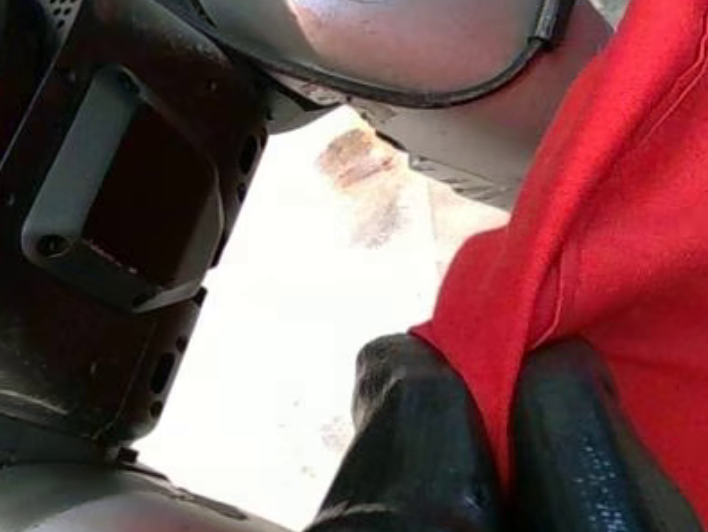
Query: Determine whether the spot at <419, 363> is positioned at a distance of less than 3 cm from the camera. Answer yes or no.
Result: No.
Query: Report the point-to-point distance between the spot at <419, 363> and the spot at <620, 286>. I need it in centimeters.
Result: About 2.9 cm.
Query: Which sits in front relative to the camera, the spot at <610, 216> or the spot at <20, 484>?
Result: The spot at <610, 216>.
